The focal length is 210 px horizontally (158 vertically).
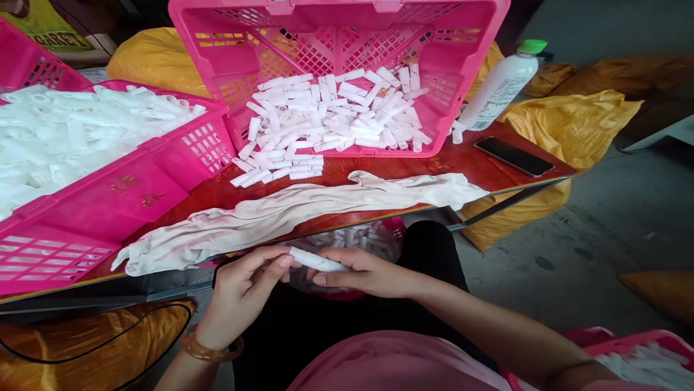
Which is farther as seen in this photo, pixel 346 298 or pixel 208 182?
pixel 346 298

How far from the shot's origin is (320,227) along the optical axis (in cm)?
40.7

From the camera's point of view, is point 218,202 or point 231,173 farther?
point 231,173

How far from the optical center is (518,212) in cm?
91.7

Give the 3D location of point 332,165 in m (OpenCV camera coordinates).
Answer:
(-0.035, -0.097, 0.500)

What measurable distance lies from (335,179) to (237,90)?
33.3 centimetres

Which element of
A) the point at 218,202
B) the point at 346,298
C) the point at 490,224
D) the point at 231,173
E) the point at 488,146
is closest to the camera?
the point at 218,202

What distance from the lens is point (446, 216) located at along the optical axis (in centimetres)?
115.2

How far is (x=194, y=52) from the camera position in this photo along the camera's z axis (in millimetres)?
302

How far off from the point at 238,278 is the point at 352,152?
401mm

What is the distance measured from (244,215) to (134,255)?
0.635 feet

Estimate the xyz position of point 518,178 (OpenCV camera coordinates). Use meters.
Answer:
(0.385, -0.054, 0.499)

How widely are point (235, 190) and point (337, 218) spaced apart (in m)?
0.239

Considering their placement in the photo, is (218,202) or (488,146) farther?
(488,146)

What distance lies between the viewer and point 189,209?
1.386 ft

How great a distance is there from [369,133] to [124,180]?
45.9 centimetres

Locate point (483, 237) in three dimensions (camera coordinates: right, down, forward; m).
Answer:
(0.646, 0.261, 1.083)

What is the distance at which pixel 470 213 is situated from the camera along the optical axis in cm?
98.0

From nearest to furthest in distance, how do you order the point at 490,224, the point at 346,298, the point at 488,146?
the point at 346,298
the point at 488,146
the point at 490,224

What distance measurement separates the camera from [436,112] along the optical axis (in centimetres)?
44.4

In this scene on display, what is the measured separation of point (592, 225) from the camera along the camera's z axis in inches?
50.62

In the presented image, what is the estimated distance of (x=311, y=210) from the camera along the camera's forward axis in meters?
0.415

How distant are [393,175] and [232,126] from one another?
0.383 meters
